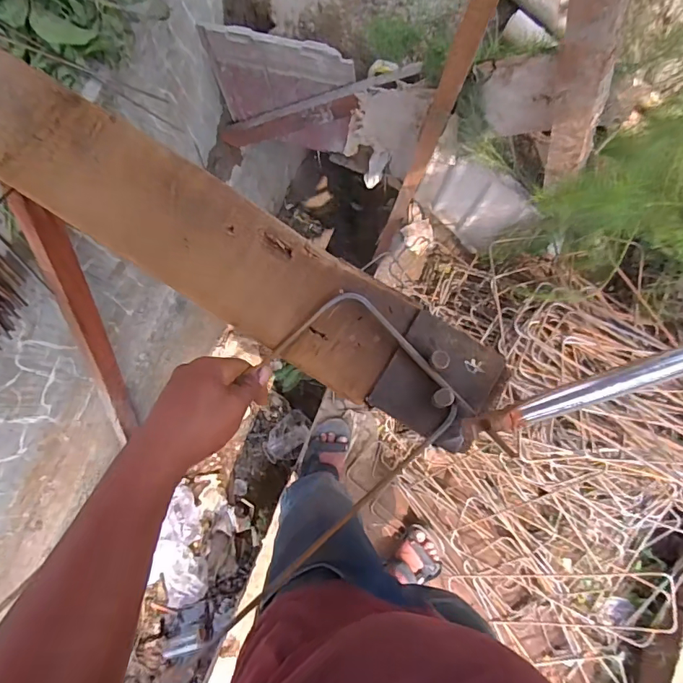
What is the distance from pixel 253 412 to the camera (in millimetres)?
1841

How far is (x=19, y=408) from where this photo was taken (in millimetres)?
1117

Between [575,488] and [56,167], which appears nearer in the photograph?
[56,167]

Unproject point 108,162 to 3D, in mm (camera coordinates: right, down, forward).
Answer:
(-236, -182, 456)

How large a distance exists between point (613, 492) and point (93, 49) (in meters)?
1.490

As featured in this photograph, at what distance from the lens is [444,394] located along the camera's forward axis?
1.219ft

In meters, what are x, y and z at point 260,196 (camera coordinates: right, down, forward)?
(-0.299, -0.540, 1.676)

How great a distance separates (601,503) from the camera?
109.7 cm

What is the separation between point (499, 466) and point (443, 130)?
2.667 ft

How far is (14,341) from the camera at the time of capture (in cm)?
99.9

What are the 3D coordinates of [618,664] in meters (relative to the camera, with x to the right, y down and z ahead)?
(0.668, 0.780, 1.089)

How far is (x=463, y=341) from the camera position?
1.337ft

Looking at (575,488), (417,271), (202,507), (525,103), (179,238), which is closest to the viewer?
(179,238)

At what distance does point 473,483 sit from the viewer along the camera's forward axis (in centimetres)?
115.4

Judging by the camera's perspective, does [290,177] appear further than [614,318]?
Yes

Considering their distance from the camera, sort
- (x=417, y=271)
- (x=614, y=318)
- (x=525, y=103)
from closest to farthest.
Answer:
(x=525, y=103)
(x=614, y=318)
(x=417, y=271)

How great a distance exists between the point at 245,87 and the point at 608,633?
169.3 cm

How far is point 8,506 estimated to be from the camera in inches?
47.76

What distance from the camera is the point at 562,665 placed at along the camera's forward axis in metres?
1.145

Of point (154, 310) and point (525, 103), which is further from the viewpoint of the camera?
point (154, 310)

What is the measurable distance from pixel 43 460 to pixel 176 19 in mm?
1202

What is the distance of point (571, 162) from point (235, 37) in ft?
2.788

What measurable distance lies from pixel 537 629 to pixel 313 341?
45.62 inches
